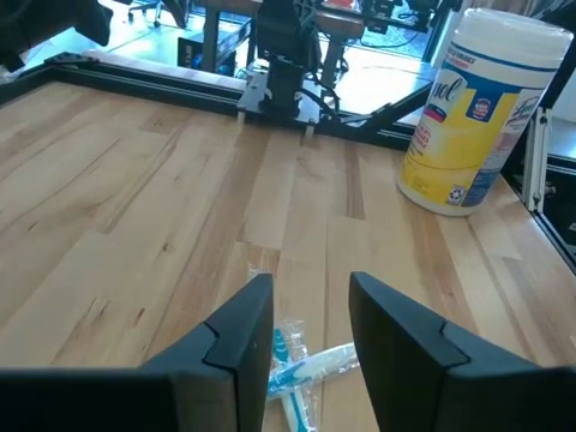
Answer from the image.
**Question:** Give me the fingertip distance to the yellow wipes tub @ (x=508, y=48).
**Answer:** 36.6 centimeters

